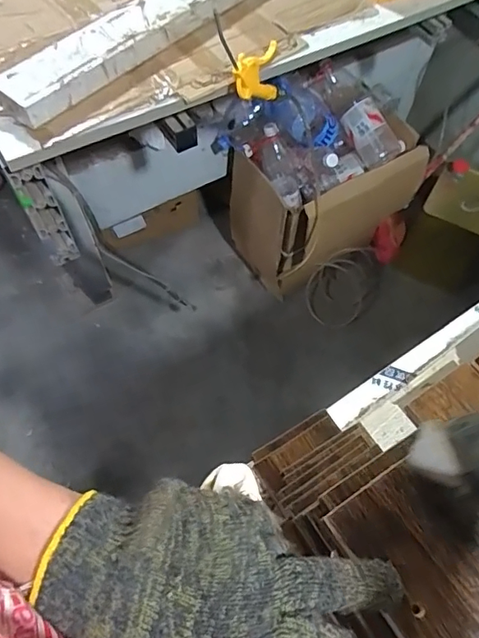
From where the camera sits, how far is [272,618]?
0.21m

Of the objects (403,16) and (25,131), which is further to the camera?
(403,16)

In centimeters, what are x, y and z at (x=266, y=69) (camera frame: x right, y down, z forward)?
(4.5, -40.3, 79.6)

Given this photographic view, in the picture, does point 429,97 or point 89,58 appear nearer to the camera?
point 89,58

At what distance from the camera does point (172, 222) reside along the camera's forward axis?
1.73m

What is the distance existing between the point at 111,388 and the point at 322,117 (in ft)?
3.24

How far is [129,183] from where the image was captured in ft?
4.20

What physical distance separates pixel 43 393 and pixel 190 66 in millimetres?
1088

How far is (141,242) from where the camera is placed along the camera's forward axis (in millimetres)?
1753

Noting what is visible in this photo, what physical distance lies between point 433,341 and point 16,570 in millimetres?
464

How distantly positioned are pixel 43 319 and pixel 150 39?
3.474 ft

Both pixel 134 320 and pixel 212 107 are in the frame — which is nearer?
pixel 212 107

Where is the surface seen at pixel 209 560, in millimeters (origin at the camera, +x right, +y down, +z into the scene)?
(-14, 114, 221)

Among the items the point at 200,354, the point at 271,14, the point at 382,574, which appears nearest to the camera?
the point at 382,574

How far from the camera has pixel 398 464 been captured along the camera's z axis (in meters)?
0.29

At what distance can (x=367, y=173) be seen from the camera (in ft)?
4.09

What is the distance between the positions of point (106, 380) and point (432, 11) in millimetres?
1239

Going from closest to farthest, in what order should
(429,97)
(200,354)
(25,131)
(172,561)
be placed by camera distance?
1. (172,561)
2. (25,131)
3. (200,354)
4. (429,97)

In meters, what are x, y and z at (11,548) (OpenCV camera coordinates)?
(-0.110, 0.112, 0.230)

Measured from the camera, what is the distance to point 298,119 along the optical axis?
1180 millimetres

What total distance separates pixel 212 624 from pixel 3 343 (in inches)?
61.42

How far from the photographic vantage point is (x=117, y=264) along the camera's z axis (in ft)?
5.35

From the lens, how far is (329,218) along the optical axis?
4.111ft
